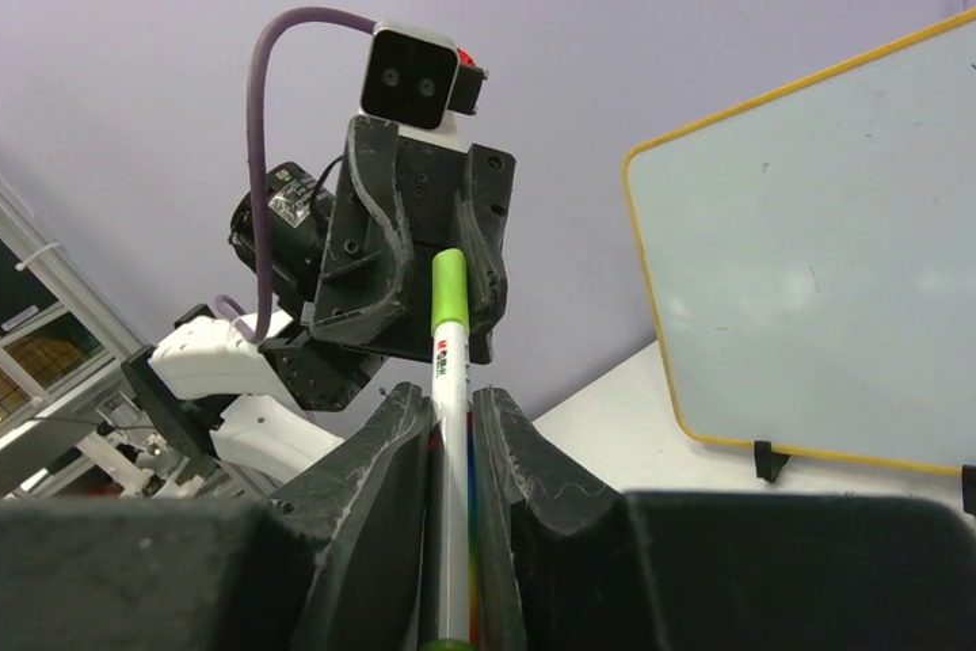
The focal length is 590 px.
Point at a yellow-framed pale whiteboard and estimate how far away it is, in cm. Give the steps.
Location: (837, 206)
Opposite edges: (832, 68), (832, 459)
Span in pixels = 459 - 68 = 391 px
Actual span: about 28.1 cm
Depth = focal length * actual span / span in pixels = 590 * 28.1 / 391 = 42.4 cm
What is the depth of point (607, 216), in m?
0.75
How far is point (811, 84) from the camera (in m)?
0.39
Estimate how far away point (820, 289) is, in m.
0.42
